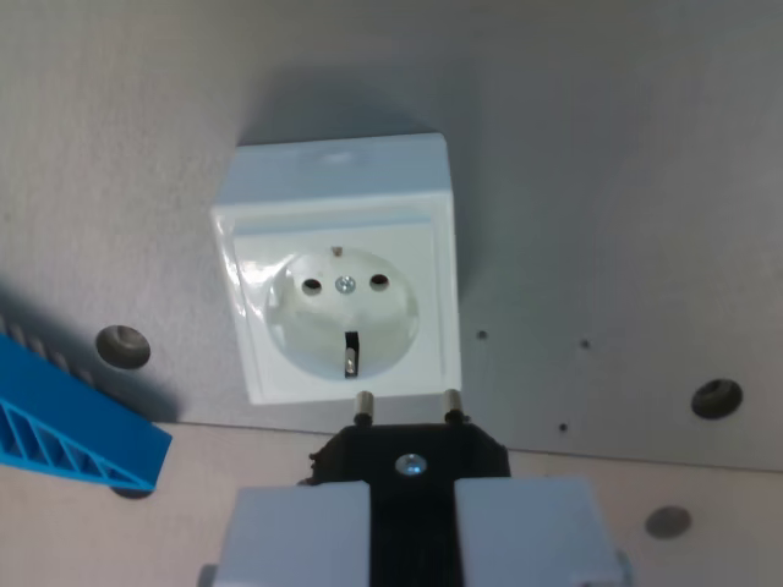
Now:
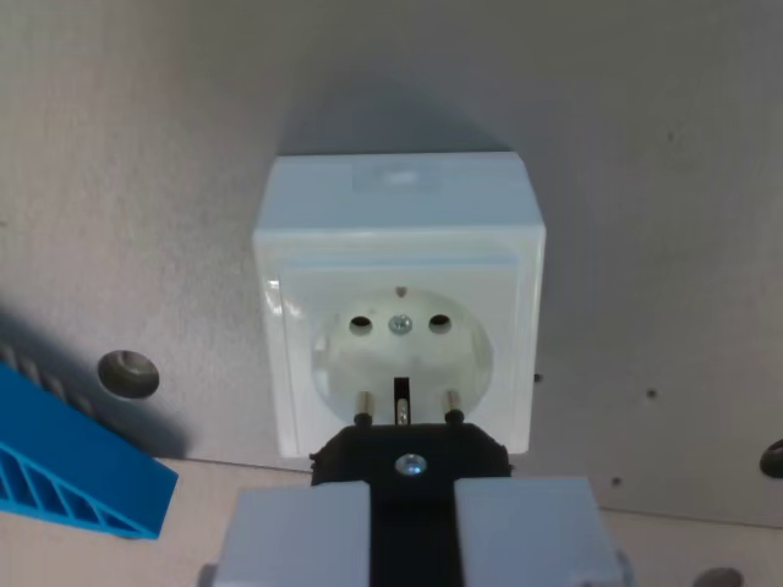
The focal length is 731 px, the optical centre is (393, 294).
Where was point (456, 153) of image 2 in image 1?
[392, 137]
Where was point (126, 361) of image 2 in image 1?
[121, 337]
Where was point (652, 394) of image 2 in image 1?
[585, 344]
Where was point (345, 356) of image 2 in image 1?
[300, 314]
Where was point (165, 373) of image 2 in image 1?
[155, 345]
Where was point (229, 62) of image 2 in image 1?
[190, 68]
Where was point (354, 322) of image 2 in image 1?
[306, 284]
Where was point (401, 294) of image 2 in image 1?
[338, 254]
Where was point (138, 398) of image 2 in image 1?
[133, 368]
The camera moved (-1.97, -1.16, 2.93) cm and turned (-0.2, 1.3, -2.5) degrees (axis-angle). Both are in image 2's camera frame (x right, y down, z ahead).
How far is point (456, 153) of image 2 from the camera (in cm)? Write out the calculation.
Match in image 1: (392, 137)
Lens distortion: small
With the camera's turn undone = (392, 137) rotated by (0.2, -1.3, 2.5) degrees = (382, 134)
Disparity in x = 382 - 456 = -74 px
Pixels from centre = 382 - 393 = -11 px
Depth = (focal length * move right - pixels from centre * move ahead) / disparity = (731 * (-1.97) - (-11) * 2.93) / (-74) = (-1440.07 - (-32.23)) / (-74) = -1407.84 / (-74) = 19.0 cm
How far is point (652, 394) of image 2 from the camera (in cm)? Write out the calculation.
Match in image 1: (585, 344)
Lens distortion: small
With the camera's turn undone = (585, 344) rotated by (0.2, -1.3, 2.5) degrees = (565, 349)
Disparity in x = 565 - 652 = -87 px
Pixels from centre = 565 - 393 = 172 px
Depth = (focal length * move right - pixels from centre * move ahead) / disparity = (731 * (-1.97) - 172 * 2.93) / (-87) = (-1440.07 - 503.96) / (-87) = -1944.03 / (-87) = 22.3 cm
